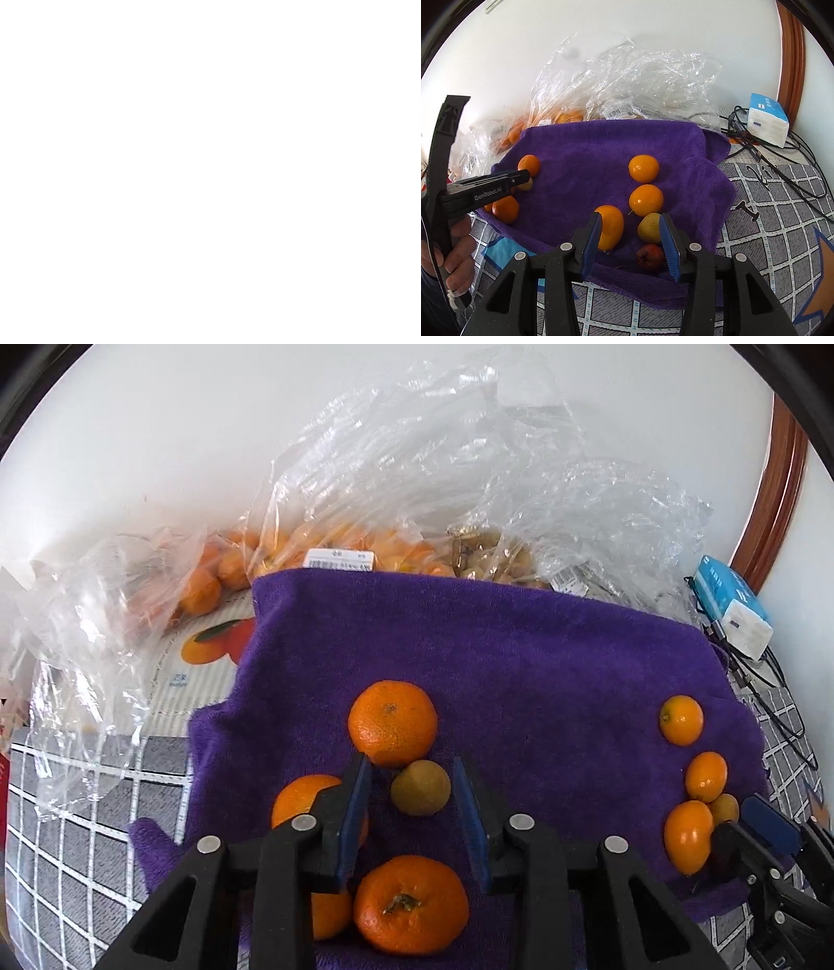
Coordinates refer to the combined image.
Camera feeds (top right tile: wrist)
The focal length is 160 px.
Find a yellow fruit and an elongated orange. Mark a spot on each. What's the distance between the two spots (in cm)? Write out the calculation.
Yellow fruit: pixel (650, 228), depth ≈ 12.7 cm
Elongated orange: pixel (610, 227), depth ≈ 12.9 cm
Difference across the image ≈ 3.3 cm
Depth difference = 12.9 - 12.7 = 0.2 cm
Straight-line distance = sqrt(difference across the image^2 + depth difference^2) = sqrt(3.3^2 + 0.2^2) = 3.3 cm
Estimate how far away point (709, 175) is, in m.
0.138
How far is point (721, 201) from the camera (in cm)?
12.6
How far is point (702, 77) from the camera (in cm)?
23.1
